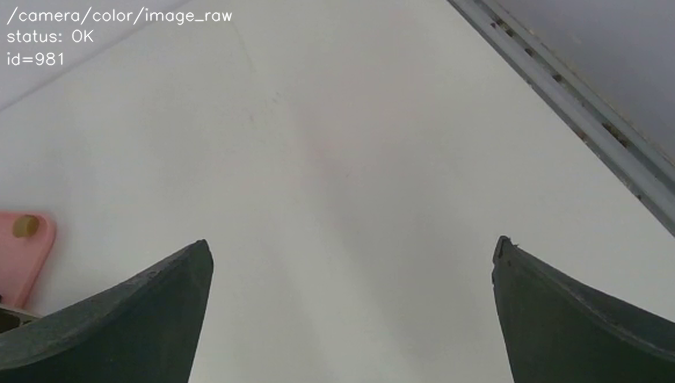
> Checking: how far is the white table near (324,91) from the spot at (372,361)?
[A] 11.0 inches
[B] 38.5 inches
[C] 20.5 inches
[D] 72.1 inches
[A] 11.0 inches
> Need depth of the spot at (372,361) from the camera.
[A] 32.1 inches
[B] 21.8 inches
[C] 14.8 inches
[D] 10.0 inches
[C] 14.8 inches
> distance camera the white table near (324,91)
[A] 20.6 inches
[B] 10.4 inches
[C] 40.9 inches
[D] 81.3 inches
[A] 20.6 inches
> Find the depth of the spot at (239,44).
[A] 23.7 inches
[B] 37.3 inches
[A] 23.7 inches
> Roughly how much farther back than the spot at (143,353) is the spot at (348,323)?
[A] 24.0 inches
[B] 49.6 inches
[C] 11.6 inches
[C] 11.6 inches
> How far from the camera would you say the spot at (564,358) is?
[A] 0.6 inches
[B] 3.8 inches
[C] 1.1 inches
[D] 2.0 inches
[B] 3.8 inches
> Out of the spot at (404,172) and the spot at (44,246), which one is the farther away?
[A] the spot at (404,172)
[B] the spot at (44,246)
[B] the spot at (44,246)
